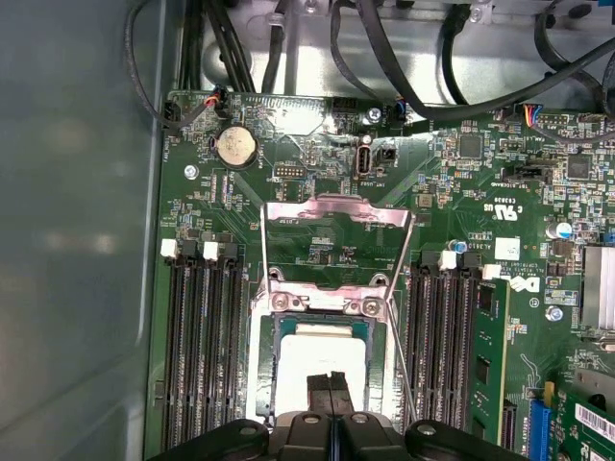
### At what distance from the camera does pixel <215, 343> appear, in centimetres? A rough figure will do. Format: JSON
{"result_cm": 20}

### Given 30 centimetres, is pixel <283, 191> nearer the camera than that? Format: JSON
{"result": true}

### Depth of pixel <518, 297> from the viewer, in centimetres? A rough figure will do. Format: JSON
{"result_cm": 20}

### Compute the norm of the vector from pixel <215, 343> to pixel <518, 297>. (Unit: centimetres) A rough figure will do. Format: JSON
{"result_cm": 16}

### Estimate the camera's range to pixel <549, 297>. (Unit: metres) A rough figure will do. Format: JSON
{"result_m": 0.20}

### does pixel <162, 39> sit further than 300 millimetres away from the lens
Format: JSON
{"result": false}

